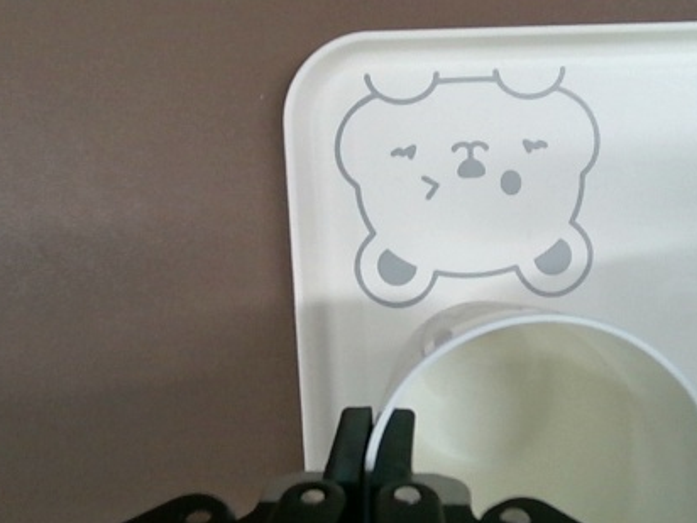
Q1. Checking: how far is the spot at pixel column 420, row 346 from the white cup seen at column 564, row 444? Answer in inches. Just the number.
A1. 2.2

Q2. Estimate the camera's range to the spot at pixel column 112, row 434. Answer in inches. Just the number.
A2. 10.5

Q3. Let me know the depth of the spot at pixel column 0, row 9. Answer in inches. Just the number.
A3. 10.0

